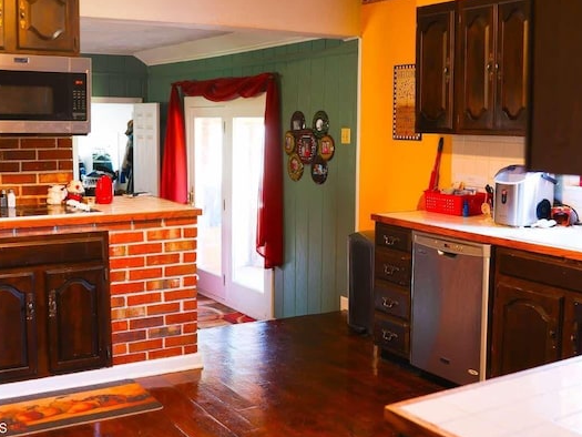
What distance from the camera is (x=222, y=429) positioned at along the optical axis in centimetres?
357

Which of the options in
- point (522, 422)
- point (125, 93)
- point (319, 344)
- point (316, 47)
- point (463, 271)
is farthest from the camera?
point (125, 93)

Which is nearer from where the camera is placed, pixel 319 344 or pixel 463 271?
pixel 463 271

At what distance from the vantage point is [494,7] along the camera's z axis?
4.02m

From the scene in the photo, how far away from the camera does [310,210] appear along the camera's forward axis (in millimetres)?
6205

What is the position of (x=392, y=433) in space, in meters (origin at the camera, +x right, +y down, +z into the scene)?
(0.48, 1.01, 3.56)

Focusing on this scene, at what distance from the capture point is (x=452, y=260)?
396 centimetres

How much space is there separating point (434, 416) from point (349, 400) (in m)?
2.51

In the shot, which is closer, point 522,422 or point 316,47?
point 522,422

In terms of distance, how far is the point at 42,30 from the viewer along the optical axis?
13.6ft

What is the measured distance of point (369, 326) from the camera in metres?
5.08

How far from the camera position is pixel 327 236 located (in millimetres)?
6005

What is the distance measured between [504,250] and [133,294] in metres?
2.02

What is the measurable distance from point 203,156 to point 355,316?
11.0 feet

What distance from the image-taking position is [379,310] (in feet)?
15.1

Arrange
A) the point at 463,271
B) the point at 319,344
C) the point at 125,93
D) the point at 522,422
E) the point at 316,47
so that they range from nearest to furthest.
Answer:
the point at 522,422
the point at 463,271
the point at 319,344
the point at 316,47
the point at 125,93

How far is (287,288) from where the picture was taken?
6.53m

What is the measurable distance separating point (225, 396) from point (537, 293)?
5.51ft

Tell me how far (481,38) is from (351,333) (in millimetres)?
2169

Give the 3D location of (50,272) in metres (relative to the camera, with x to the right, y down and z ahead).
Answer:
(-1.25, 0.28, 3.95)

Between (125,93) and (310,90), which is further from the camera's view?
(125,93)

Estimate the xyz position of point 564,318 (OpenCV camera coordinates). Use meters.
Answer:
(1.24, 0.46, 3.41)

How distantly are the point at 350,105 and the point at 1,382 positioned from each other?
3.10m
